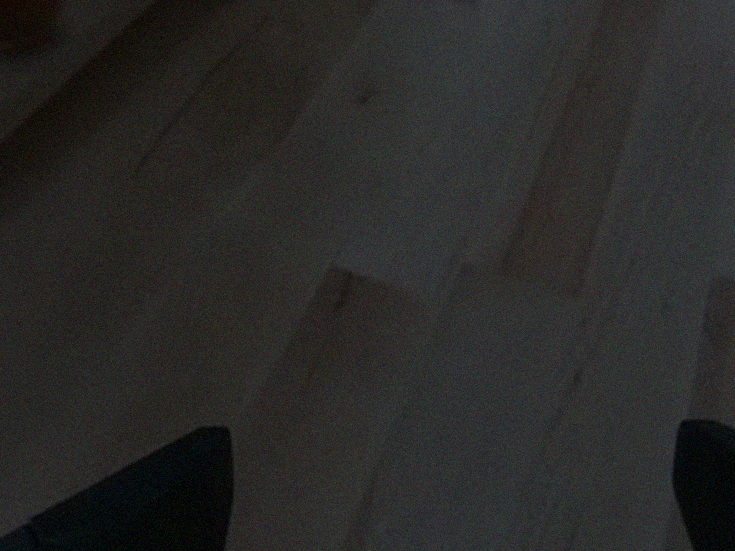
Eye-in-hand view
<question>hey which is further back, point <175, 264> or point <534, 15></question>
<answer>Point <534, 15></answer>
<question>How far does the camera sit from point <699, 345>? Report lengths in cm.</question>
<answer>27.5 centimetres</answer>
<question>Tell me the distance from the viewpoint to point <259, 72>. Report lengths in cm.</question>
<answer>35.9 centimetres</answer>
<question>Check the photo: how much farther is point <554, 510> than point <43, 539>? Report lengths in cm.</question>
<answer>16.5 centimetres</answer>
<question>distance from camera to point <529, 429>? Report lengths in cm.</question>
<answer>25.2 centimetres</answer>
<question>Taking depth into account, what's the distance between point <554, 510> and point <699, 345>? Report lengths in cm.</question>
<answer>8.5 centimetres</answer>
